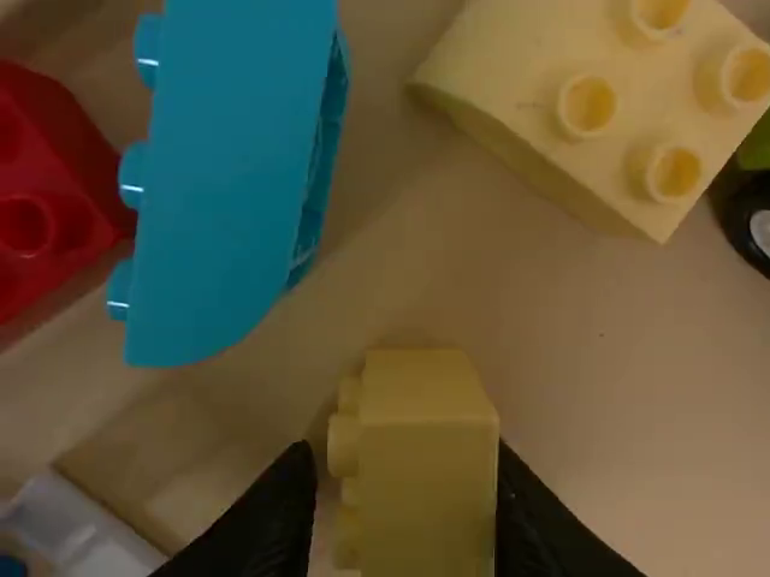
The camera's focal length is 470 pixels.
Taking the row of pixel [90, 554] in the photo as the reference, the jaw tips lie above it.
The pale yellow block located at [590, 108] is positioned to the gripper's right.
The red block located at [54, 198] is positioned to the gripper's left.
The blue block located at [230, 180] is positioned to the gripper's left.
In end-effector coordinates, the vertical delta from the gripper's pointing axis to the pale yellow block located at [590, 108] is 6.7 cm up.
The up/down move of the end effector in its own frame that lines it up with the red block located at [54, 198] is 5.5 cm up.
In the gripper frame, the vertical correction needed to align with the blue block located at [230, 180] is 6.0 cm up.
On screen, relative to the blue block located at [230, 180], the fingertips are lower.
